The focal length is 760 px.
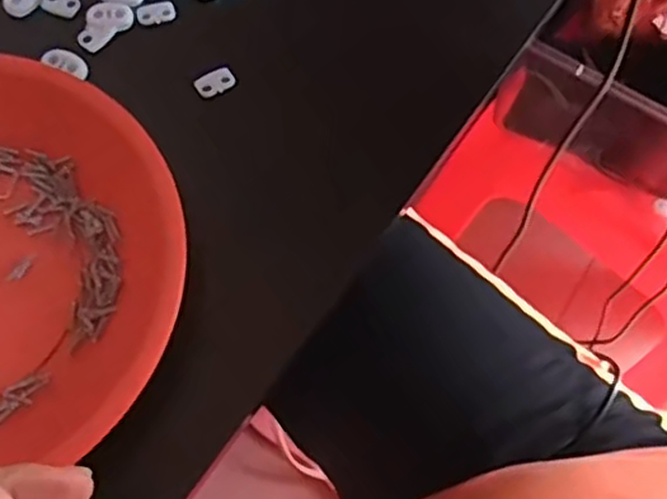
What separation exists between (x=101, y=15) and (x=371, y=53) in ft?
0.950

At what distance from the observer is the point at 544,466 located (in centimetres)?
38.1

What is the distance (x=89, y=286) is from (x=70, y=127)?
7.3cm

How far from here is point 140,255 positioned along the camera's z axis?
12.27 inches

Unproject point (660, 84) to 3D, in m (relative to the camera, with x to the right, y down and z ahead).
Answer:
(0.299, -0.152, 0.703)

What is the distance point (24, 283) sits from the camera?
1.033 ft

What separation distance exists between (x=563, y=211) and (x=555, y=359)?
0.317 metres

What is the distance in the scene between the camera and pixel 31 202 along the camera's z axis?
32.8 cm

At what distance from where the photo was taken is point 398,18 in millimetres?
597

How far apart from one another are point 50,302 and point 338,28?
0.381 meters

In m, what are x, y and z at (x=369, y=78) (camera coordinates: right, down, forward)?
(0.029, -0.141, 0.623)

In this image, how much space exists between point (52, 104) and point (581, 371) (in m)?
0.300

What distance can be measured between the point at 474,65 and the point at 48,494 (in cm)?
46.9

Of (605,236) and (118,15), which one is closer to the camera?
(118,15)

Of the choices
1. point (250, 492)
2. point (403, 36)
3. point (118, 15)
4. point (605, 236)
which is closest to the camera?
point (118, 15)

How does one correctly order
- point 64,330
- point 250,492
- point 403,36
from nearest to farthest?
1. point 64,330
2. point 403,36
3. point 250,492

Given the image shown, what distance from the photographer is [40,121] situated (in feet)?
1.094

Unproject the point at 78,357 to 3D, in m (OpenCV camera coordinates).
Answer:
(-0.103, 0.044, 0.305)

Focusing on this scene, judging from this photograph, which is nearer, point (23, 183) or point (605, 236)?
point (23, 183)

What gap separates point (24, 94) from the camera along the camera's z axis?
1.086 feet

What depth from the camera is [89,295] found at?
31.4 cm

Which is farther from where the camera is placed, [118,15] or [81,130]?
[118,15]

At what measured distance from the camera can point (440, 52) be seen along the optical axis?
599 millimetres
